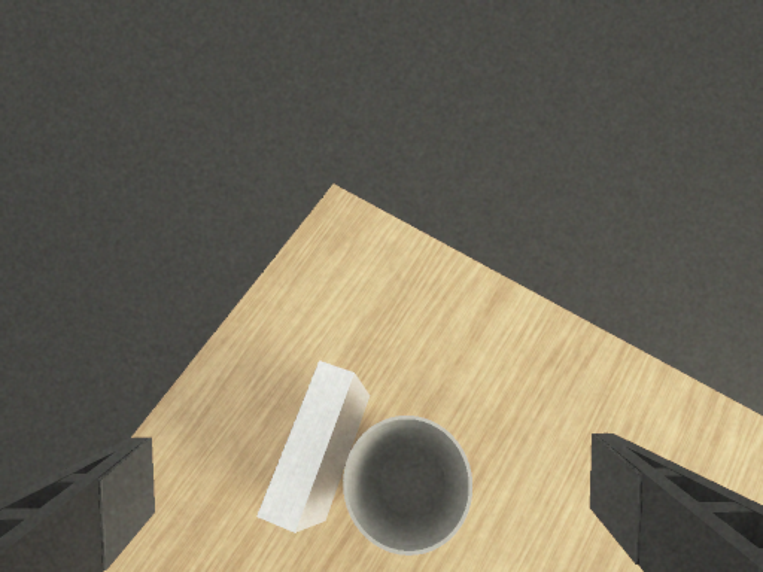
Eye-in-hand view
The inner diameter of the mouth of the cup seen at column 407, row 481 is 87 mm.
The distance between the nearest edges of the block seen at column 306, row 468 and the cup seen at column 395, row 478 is 23 mm.
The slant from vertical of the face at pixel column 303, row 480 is 89°.
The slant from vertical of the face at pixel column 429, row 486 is 90°.
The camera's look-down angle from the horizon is 67°.
